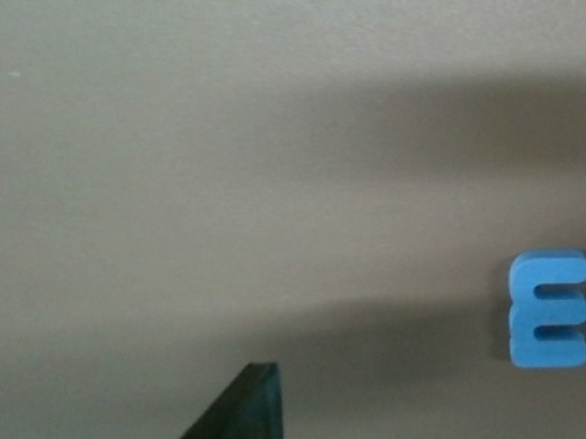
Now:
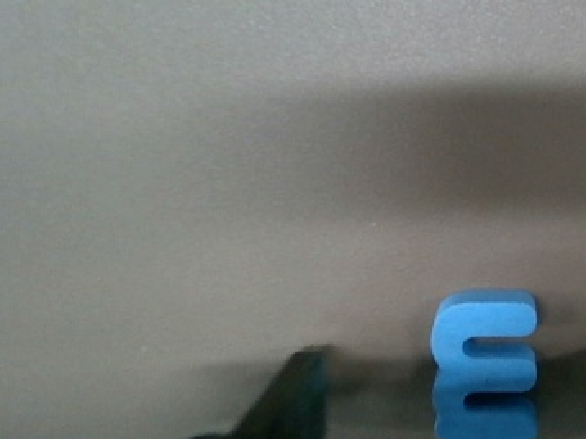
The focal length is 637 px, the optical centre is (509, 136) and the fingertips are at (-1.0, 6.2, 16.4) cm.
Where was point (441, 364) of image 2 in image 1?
[516, 303]
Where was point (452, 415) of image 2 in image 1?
[525, 342]
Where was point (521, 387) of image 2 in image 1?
[577, 321]
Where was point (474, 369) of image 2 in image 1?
[542, 308]
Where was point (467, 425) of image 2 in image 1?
[536, 349]
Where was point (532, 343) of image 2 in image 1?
[585, 288]
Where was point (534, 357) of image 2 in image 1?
out of view
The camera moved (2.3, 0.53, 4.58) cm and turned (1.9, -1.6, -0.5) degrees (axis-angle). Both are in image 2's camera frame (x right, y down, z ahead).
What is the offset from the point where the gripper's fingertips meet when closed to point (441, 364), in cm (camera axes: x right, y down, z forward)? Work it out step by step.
Same point in image 1: (516, 303)
Lens distortion: small
Without the rotation = (516, 303) rotated by (-1.9, 1.6, 0.5) degrees = (532, 326)
Disparity in x = 532 - 441 = 91 px
Pixels from centre = 532 - 509 = 23 px
Depth = (focal length * move right - pixels from centre * move ahead) / disparity = (637 * 2.3 - 23 * 4.58) / 91 = (1465.1 - 105.34) / 91 = 1359.76 / 91 = 14.9 cm
Right of the camera = (x - centre x) * depth / focal length = (441 - 509) * 14.9 / 637 = -1.6 cm
Down from the camera = (y - centre y) * depth / focal length = (364 - 136) * 14.9 / 637 = 5.3 cm
From the fingertips = (right, down, depth) - fingertips = (-1.6, 5.3, 14.9) - (-1.0, 6.2, 16.4) = (-0.6, -0.9, -1.5) cm
Is that point where the fingertips would close? maybe
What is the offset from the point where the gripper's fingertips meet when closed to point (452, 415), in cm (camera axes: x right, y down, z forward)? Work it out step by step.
Same point in image 1: (525, 342)
Lens distortion: small
Without the rotation = (525, 342) rotated by (-1.9, 1.6, 0.5) degrees = (541, 366)
Disparity in x = 541 - 452 = 89 px
Pixels from centre = 541 - 509 = 32 px
Depth = (focal length * move right - pixels from centre * move ahead) / disparity = (637 * 2.3 - 32 * 4.58) / 89 = (1465.1 - 146.56) / 89 = 1318.54 / 89 = 14.8 cm
Right of the camera = (x - centre x) * depth / focal length = (452 - 509) * 14.8 / 637 = -1.3 cm
Down from the camera = (y - centre y) * depth / focal length = (415 - 136) * 14.8 / 637 = 6.5 cm
From the fingertips = (right, down, depth) - fingertips = (-1.3, 6.5, 14.8) - (-1.0, 6.2, 16.4) = (-0.3, 0.3, -1.6) cm
Is that point where the fingertips would close? yes
